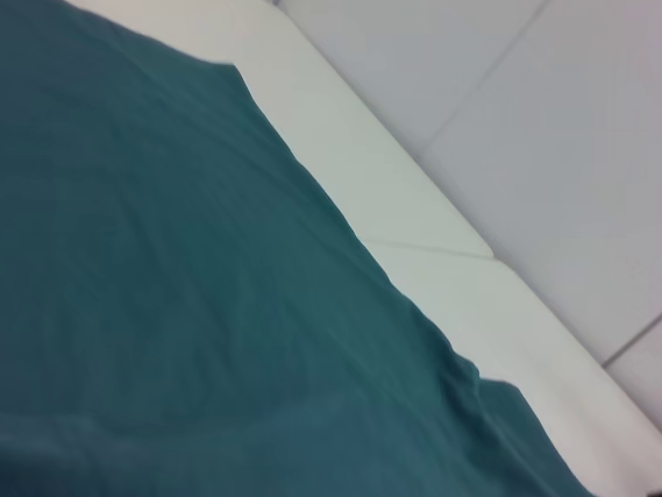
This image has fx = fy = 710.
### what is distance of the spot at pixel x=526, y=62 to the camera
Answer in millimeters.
That's 935 mm.

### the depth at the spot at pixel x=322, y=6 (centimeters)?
It's about 113.3 cm away.

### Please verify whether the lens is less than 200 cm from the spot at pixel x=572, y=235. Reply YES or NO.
YES

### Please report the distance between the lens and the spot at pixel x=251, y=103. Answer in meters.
Estimated at 0.738 m.

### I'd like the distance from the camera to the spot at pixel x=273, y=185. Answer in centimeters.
It's roughly 62.6 cm from the lens.

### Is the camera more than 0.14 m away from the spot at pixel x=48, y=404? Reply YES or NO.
YES

